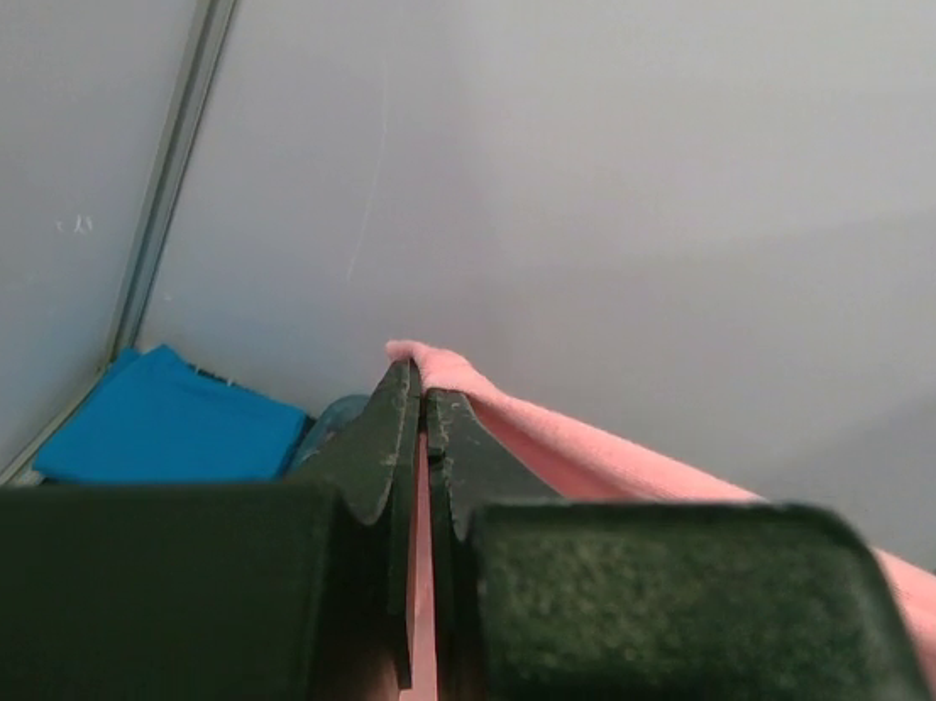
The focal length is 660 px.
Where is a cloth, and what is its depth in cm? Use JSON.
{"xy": [158, 422], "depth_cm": 77.0}
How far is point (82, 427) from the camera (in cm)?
71.9
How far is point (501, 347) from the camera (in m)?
0.838
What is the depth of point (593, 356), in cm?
83.3
